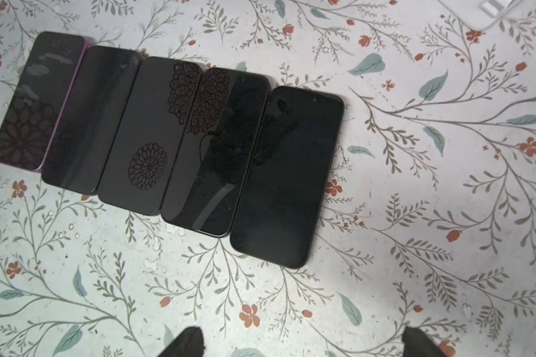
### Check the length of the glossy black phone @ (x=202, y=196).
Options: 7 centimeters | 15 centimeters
15 centimeters

